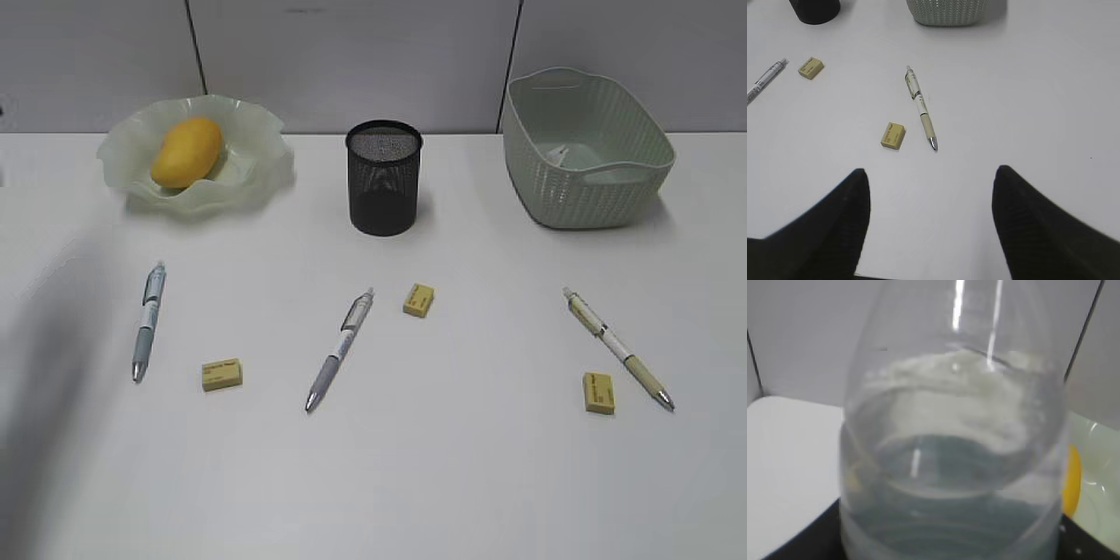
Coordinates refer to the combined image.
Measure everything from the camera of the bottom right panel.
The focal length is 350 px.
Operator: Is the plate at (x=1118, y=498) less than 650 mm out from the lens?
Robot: Yes.
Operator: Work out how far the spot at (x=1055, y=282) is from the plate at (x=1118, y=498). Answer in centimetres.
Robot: 23.6 cm or so.
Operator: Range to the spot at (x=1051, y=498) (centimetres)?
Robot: The camera is 37.3 cm from the spot at (x=1051, y=498).
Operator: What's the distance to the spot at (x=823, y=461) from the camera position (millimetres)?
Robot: About 411 mm.
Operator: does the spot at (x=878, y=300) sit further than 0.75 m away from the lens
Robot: No.
